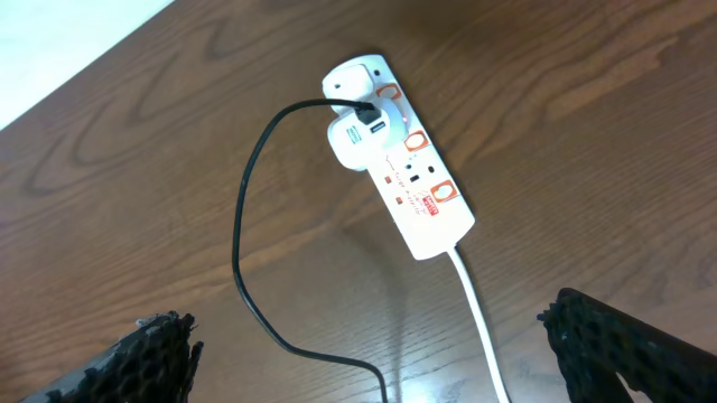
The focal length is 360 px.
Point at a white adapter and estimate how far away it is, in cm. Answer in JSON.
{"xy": [382, 144], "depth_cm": 31.5}
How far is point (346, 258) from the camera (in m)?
0.377
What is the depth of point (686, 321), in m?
0.299
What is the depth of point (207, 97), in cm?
43.0
